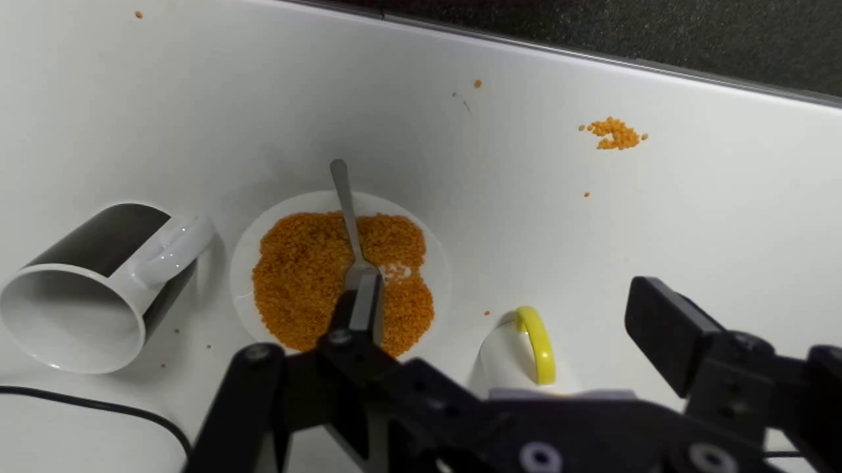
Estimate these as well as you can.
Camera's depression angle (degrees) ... 62
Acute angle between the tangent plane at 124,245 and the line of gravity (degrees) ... 0
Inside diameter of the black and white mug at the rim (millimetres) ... 80
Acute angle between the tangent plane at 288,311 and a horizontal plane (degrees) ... 6
